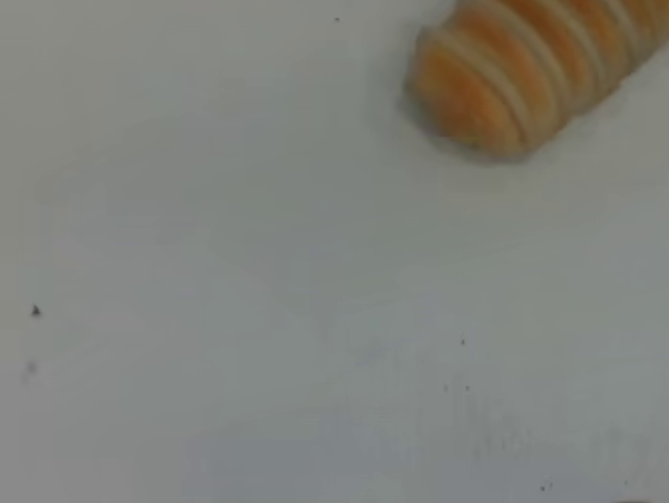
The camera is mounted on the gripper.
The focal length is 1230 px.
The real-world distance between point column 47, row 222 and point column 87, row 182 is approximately 0.8 inches.
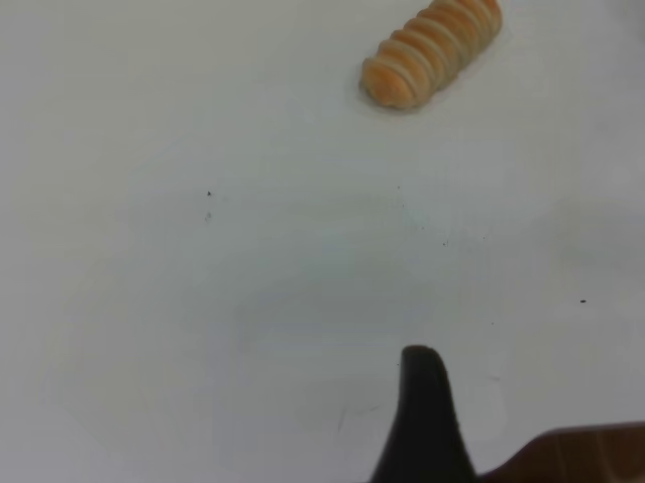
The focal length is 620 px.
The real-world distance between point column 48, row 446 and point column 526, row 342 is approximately 13.0 inches.
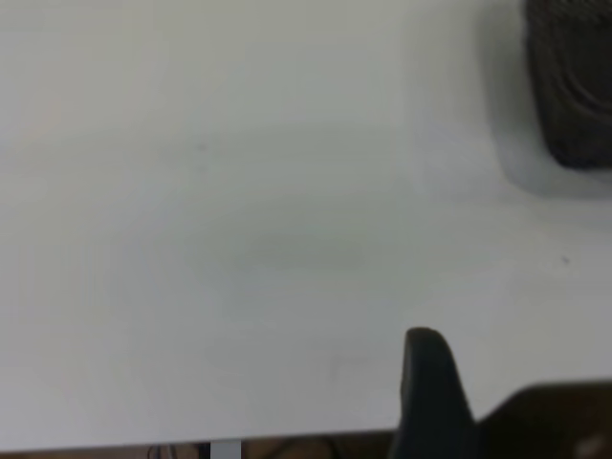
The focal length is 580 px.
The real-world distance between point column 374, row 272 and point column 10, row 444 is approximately 10.9 inches.
